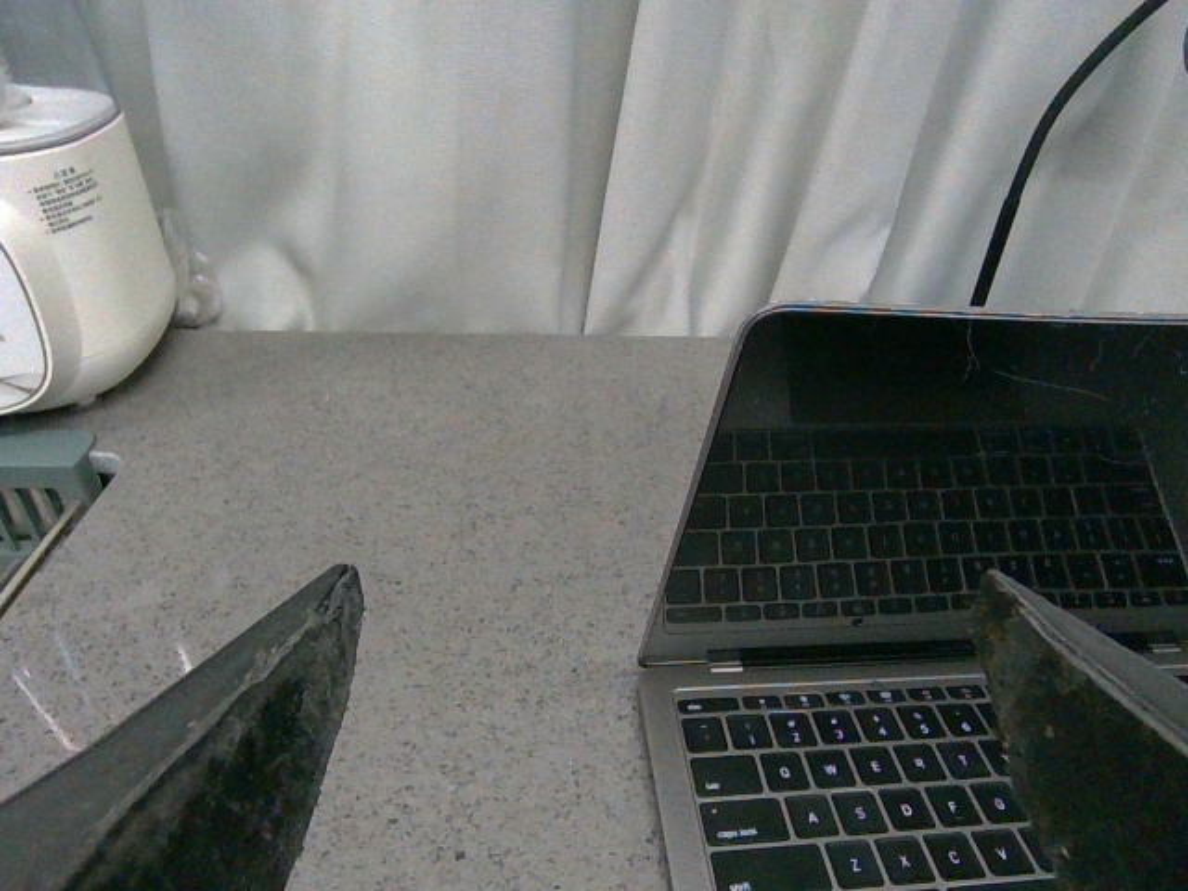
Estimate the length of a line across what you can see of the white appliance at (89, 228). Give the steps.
Physical size: about 21.3 cm
Endpoints: (89, 91), (89, 401)
Size in the image = 401 - 91 = 310 px
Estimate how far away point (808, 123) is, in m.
0.585
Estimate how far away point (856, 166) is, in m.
0.579
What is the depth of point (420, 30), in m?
0.506
